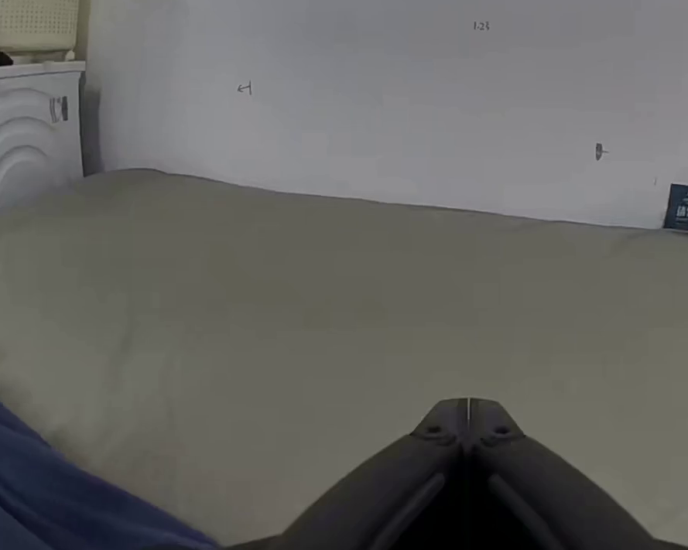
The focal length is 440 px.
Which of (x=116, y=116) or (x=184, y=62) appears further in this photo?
(x=116, y=116)

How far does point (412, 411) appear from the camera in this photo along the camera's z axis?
1.312 feet

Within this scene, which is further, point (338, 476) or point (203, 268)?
point (203, 268)

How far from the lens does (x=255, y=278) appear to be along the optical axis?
0.67 meters

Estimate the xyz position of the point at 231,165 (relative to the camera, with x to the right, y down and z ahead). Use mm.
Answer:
(-341, -309, 1267)

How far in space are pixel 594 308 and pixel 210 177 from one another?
3.692ft

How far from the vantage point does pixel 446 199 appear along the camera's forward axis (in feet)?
3.63

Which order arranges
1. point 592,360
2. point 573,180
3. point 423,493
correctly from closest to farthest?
point 423,493 < point 592,360 < point 573,180

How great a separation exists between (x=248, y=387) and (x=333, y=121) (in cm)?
85.8

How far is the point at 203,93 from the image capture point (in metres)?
1.22

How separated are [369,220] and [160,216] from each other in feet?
1.51

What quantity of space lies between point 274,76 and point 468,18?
1.784ft

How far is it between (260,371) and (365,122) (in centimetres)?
81.6

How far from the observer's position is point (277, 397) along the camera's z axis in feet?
1.39

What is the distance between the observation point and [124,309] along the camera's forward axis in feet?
1.84

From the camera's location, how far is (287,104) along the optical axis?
1146 millimetres

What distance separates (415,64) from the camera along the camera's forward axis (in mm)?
1002

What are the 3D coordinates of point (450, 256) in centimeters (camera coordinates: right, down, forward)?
(18.6, -3.2, 76.2)

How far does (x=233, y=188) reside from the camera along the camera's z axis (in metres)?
1.19

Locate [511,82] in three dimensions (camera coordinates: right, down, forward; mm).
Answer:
(395, -471, 942)

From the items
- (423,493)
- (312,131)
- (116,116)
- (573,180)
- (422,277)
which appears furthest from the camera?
(116,116)

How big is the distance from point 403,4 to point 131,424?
104.3 centimetres

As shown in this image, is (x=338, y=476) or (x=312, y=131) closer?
(x=338, y=476)
